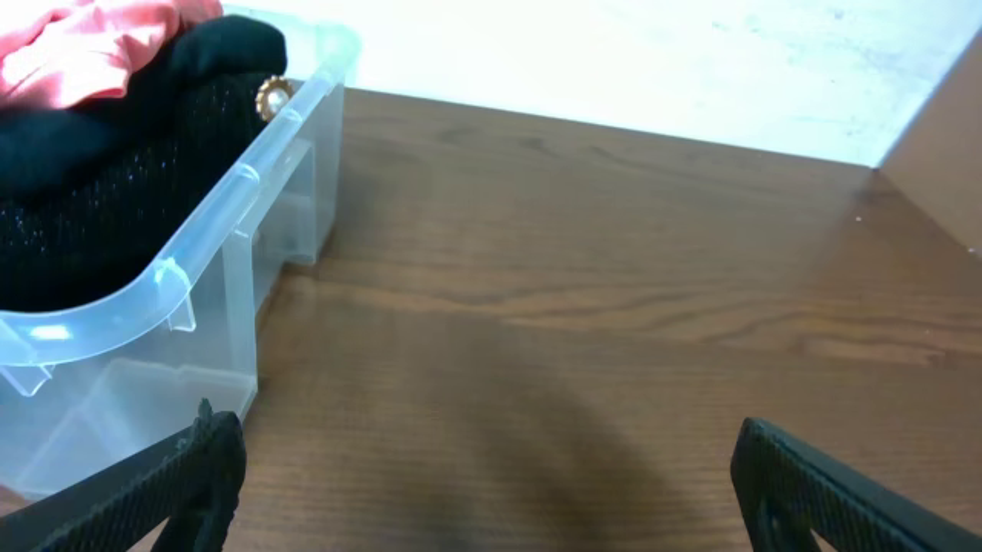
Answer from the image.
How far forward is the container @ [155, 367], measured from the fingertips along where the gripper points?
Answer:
75 millimetres
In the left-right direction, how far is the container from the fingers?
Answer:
119 millimetres left
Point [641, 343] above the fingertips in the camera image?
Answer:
yes
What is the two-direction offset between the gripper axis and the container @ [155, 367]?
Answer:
119 millimetres left and 33 millimetres down
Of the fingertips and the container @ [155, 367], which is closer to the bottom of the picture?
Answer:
the fingertips
